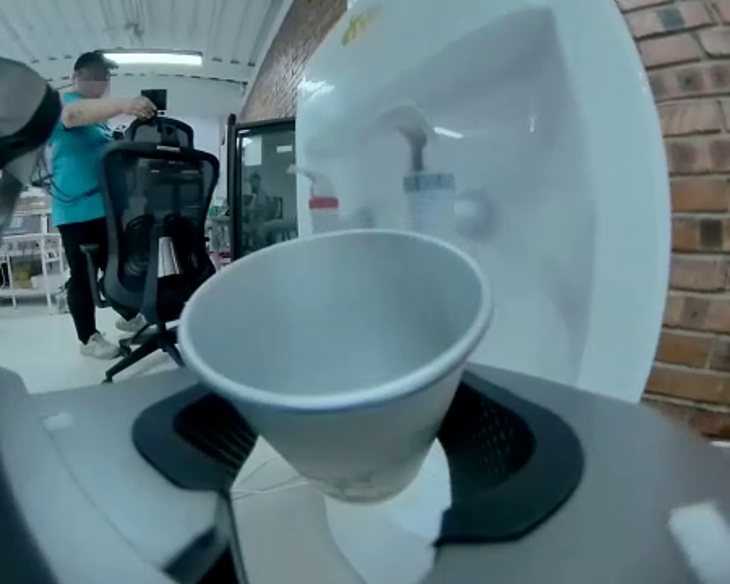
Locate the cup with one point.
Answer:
(338,330)

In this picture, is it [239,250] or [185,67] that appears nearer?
[239,250]

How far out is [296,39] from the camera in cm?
100.8

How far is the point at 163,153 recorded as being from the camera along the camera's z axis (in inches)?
25.32

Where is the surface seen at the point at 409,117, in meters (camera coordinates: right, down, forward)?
(0.025, -0.092, 0.110)

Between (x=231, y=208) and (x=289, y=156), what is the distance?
0.888 ft

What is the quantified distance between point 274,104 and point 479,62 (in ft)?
6.511

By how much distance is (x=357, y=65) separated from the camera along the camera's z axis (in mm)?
127

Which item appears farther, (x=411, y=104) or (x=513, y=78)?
(x=411, y=104)

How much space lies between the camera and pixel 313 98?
18.7 centimetres

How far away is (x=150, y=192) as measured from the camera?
2.242 ft

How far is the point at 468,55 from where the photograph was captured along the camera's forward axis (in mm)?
74

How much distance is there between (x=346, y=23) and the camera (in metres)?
0.124

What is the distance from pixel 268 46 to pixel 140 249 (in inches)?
86.41

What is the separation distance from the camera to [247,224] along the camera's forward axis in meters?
0.758

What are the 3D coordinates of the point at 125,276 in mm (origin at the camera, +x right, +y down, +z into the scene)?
(-918, -16, 713)

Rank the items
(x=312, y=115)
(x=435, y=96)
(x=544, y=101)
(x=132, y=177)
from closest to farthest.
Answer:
(x=544, y=101), (x=435, y=96), (x=312, y=115), (x=132, y=177)

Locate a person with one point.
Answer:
(85, 166)

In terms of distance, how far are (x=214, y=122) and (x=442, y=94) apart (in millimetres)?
3829
